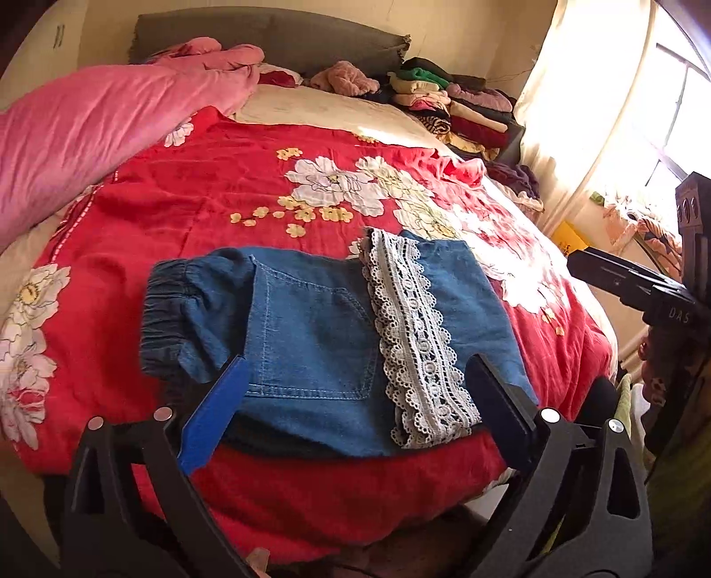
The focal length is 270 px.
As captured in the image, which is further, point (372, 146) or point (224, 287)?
point (372, 146)

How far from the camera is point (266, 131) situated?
0.507 meters

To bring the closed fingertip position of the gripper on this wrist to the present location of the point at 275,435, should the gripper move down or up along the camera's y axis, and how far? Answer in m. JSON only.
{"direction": "down", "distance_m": 0.055}

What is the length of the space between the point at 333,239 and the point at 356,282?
0.083 m

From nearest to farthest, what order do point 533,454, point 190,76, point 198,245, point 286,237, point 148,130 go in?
point 533,454 → point 198,245 → point 286,237 → point 148,130 → point 190,76

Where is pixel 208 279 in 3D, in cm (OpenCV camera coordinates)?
(-9.8, -0.3, 16.5)

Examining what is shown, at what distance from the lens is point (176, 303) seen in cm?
14.9

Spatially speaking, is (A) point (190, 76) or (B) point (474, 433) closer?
(B) point (474, 433)

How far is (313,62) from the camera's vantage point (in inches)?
57.12

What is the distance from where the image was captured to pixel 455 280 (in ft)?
0.990

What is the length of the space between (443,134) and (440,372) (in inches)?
70.13

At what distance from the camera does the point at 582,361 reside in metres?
0.295

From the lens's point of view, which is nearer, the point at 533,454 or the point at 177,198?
the point at 533,454

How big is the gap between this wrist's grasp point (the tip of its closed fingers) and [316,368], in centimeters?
6.8

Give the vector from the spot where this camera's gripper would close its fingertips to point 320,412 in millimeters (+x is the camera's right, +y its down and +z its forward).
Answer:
(-21, 47, 29)

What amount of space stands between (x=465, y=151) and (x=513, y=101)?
0.726m

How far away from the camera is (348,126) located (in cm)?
79.4

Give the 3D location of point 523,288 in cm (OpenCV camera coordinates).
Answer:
(26.3, 0.8, 37.0)

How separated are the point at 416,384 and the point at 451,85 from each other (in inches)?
81.28

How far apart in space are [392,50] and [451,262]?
84.93 inches

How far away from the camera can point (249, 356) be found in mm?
154

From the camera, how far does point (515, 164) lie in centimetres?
169.1

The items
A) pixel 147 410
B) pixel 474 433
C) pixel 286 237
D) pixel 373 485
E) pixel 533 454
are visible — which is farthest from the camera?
pixel 286 237

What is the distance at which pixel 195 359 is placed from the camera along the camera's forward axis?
0.137 metres

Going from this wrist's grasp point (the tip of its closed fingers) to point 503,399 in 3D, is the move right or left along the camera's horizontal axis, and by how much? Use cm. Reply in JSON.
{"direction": "right", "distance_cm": 4.8}

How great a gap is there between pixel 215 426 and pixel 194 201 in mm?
302

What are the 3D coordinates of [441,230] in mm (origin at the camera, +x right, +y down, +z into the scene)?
(137, -85, 416)
